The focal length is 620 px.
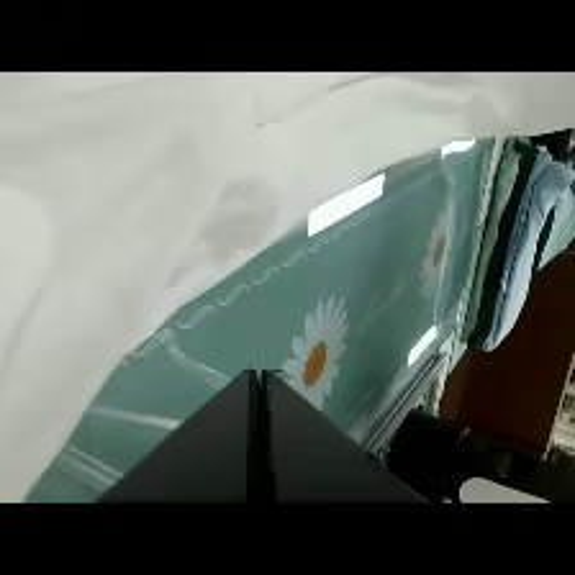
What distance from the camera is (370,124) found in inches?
18.09

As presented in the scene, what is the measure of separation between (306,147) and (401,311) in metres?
0.332

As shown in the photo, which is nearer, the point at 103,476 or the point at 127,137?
the point at 127,137

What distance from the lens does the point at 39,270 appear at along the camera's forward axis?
9.40 inches

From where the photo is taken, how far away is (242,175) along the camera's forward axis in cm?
33.9

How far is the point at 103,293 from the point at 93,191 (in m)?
0.047

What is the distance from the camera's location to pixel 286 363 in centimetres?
45.8

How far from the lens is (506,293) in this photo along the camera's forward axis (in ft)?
3.292

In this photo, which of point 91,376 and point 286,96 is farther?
point 286,96

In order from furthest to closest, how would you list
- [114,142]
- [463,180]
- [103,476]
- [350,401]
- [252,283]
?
[463,180] → [350,401] → [252,283] → [103,476] → [114,142]

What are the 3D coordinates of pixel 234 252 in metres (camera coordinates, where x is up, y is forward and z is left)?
(0.026, 0.355, 0.019)

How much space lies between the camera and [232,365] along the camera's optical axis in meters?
0.390

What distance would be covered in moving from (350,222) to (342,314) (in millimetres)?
85

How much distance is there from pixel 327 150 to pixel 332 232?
0.071 metres

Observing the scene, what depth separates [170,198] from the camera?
29.3 cm

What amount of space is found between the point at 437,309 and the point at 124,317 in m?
0.603

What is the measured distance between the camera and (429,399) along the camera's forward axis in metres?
0.900

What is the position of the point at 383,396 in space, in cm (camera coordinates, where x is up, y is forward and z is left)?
(-11.3, 70.0, -13.1)

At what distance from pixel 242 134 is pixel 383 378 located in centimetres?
42.1

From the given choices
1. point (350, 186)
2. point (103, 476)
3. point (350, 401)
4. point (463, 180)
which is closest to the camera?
point (103, 476)

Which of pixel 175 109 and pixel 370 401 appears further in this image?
pixel 370 401

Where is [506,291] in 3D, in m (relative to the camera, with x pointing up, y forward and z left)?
(0.010, 1.001, -0.388)

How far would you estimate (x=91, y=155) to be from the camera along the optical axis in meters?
0.245
